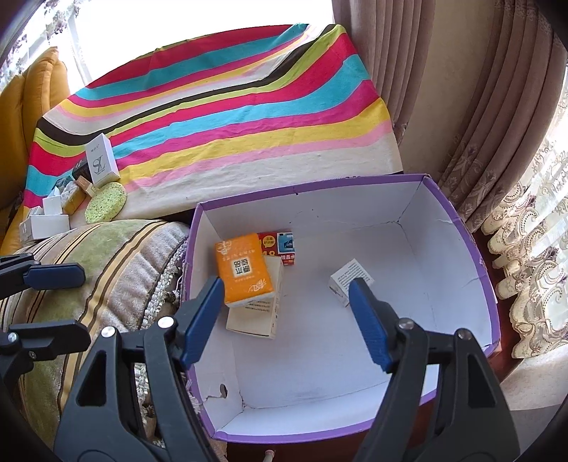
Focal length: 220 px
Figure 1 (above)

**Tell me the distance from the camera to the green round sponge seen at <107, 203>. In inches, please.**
8.9

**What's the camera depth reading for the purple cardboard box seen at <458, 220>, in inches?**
8.2

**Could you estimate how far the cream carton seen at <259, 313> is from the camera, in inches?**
8.7

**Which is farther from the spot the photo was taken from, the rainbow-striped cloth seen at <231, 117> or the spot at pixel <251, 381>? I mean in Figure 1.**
rainbow-striped cloth seen at <231, 117>

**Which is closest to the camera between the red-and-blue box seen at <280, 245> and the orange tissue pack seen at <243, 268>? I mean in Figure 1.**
orange tissue pack

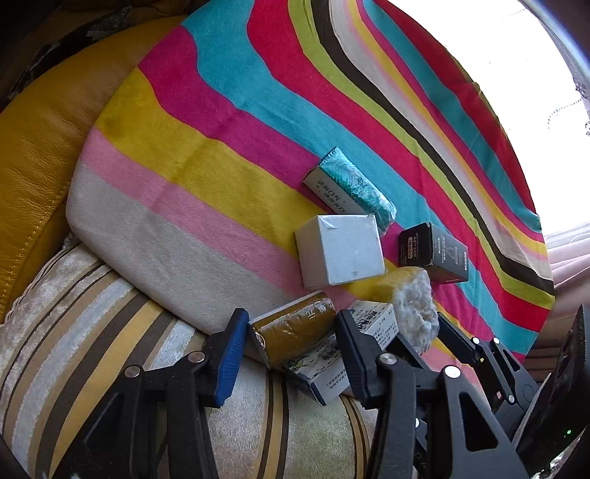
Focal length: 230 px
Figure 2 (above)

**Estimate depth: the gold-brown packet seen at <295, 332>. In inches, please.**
4.1

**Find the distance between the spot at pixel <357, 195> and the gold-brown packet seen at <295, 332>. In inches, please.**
3.9

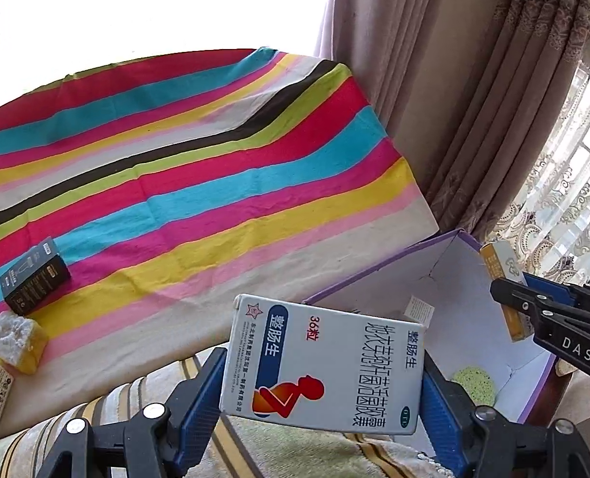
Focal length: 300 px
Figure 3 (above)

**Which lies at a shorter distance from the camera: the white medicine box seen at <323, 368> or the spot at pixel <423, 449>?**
white medicine box seen at <323, 368>

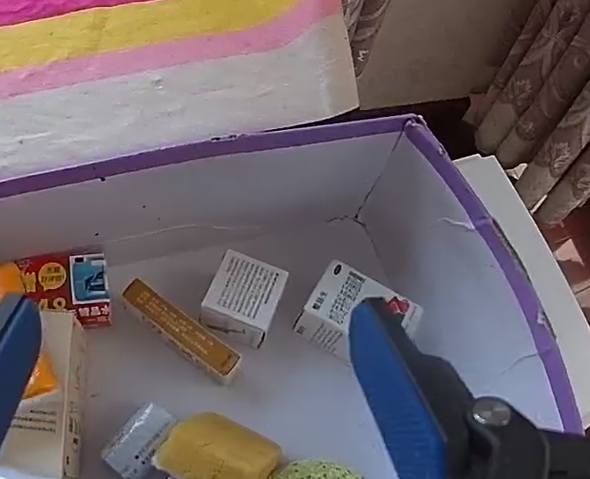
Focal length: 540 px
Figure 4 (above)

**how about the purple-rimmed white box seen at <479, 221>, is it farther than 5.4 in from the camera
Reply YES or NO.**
YES.

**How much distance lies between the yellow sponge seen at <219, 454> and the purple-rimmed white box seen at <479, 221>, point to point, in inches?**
7.0

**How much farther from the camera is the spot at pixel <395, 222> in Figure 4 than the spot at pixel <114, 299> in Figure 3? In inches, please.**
4.1

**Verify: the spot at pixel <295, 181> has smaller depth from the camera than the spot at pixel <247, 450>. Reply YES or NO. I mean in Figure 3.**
NO.

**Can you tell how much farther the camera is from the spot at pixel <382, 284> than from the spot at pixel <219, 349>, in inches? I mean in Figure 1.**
2.8

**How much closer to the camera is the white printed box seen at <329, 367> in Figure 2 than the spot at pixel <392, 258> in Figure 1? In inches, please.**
7.7

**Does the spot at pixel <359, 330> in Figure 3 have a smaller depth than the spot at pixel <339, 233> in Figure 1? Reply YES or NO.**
YES.

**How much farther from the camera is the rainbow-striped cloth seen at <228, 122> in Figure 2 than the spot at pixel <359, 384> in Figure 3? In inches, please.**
2.6

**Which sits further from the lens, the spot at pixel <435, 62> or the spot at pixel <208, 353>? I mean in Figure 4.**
spot at pixel <435, 62>

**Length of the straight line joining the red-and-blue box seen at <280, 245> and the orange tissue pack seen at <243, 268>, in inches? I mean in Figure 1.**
3.2

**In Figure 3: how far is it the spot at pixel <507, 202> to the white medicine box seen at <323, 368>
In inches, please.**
41.2

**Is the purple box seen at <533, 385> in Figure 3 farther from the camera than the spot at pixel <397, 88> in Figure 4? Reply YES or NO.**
NO.

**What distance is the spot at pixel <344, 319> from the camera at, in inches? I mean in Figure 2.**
4.0

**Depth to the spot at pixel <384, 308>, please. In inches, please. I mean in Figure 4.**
4.5

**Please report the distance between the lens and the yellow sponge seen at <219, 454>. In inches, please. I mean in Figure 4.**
9.5

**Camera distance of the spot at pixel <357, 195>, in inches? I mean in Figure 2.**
5.9

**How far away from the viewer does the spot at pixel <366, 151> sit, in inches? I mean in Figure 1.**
11.1

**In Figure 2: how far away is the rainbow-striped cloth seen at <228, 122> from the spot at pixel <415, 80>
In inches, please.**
17.0

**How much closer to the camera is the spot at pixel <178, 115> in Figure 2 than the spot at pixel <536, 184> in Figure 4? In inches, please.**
32.3

